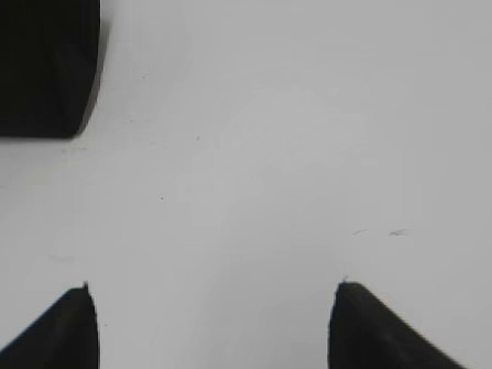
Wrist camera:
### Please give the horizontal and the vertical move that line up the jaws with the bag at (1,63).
The move is 14.4 centimeters to the left and 1.5 centimeters up.

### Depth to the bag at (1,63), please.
I'd say 37.6 centimeters.

